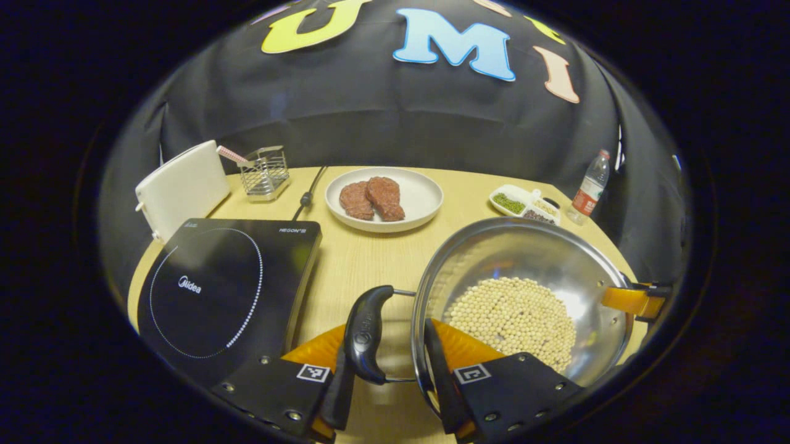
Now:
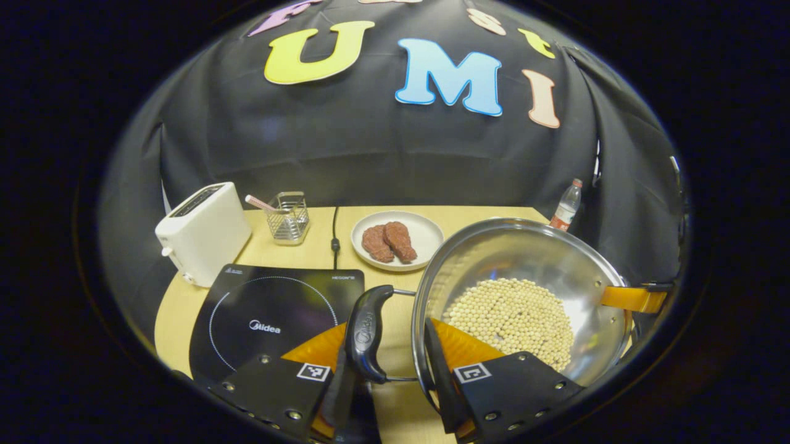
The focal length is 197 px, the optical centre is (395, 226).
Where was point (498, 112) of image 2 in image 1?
[511, 78]
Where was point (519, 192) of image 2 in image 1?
[537, 166]
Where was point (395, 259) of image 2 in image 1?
[374, 216]
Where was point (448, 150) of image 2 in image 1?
[454, 109]
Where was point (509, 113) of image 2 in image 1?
[523, 80]
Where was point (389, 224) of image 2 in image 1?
[375, 179]
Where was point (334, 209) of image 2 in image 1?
[321, 169]
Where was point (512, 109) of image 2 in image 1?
[526, 77]
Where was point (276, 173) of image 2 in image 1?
[266, 134]
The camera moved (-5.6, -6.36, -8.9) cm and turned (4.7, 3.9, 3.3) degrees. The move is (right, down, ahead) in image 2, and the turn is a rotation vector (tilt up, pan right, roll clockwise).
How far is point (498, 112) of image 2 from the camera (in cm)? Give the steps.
In image 1: (511, 78)
Lens distortion: too large to triangulate
Depth by eye ~ 49.6 cm
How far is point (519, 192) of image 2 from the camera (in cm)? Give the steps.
In image 1: (537, 166)
Lens distortion: too large to triangulate
Depth by eye ~ 70.4 cm
